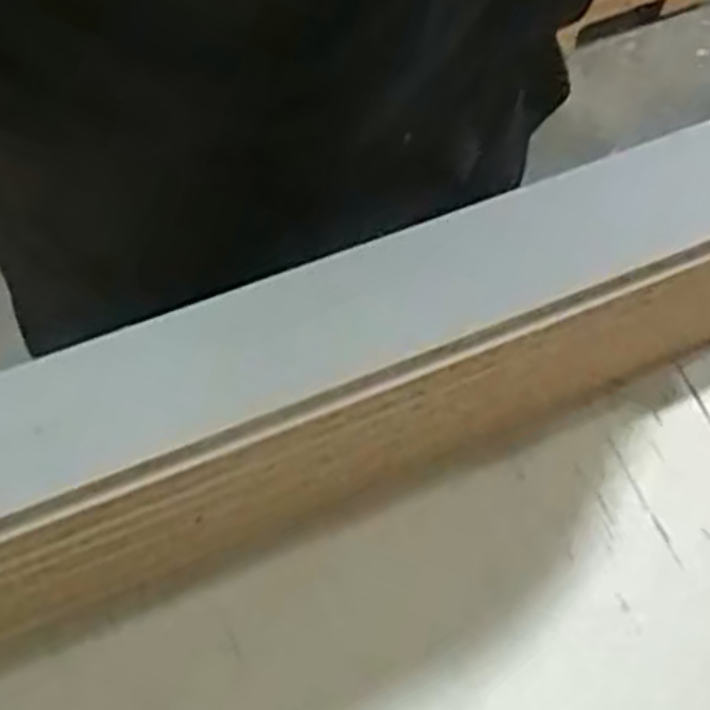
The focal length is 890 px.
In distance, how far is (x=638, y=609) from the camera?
58.4 cm

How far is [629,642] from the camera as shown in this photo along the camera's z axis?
0.57 meters

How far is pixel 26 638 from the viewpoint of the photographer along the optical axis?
0.55 meters

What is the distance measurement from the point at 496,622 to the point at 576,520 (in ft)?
0.30

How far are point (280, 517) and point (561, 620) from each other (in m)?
0.19

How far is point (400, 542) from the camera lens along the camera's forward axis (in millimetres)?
600

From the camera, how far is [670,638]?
0.58m

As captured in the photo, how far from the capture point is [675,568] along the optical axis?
0.60 metres

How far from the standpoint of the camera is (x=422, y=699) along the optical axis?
1.842ft

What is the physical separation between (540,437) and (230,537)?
230 millimetres

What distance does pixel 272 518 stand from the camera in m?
0.57

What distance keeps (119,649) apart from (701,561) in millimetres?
387

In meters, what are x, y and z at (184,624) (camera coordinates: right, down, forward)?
(-0.110, 0.173, 0.575)

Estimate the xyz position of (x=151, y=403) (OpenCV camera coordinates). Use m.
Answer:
(-0.113, 0.027, 0.495)

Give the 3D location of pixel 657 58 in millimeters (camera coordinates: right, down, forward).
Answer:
(659, -646, 1948)

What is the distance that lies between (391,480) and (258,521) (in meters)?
0.09

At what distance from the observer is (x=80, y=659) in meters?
0.56

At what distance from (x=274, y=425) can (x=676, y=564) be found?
1.006 ft
